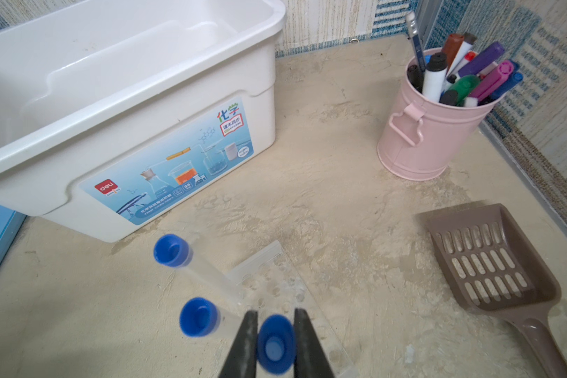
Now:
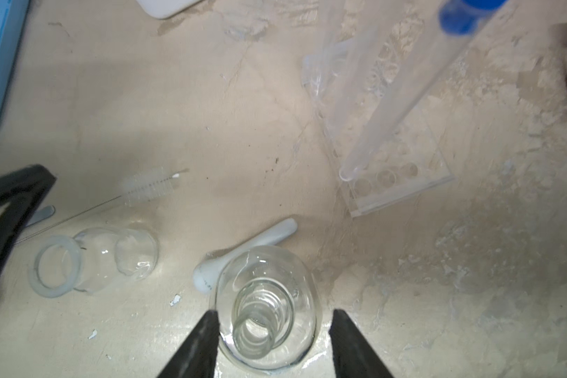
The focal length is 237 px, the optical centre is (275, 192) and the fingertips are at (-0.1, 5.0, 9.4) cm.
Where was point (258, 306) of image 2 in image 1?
out of view
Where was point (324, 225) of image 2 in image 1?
out of view
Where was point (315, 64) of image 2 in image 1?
[234, 275]
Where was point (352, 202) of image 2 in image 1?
out of view
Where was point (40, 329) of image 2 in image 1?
out of view
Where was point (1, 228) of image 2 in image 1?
out of view
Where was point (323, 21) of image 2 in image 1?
[242, 229]
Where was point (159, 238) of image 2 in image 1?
out of view
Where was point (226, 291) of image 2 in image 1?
out of view
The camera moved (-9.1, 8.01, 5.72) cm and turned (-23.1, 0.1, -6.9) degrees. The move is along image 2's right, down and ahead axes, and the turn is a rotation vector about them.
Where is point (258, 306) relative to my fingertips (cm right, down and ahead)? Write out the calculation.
Match in image 1: out of view, so can't triangulate
Estimated depth ≈ 14.3 cm
Right of the camera ≈ -1.1 cm
Down from the camera ≈ 6.5 cm
Offset = (right, down, depth) − fingertips = (-1.1, 6.5, 14.3) − (-0.1, 5.0, 9.4) = (-1.0, 1.5, 4.9) cm
Between the fingers? no
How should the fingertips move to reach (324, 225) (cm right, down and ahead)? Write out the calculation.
Match in image 1: out of view, so can't triangulate
Estimated depth ≈ 21.4 cm
Right of the camera ≈ 4.4 cm
Down from the camera ≈ 2.8 cm
Offset = (right, down, depth) − fingertips = (4.4, 2.8, 21.4) − (-0.1, 5.0, 9.4) = (4.5, -2.2, 12.0) cm
Between the fingers? no
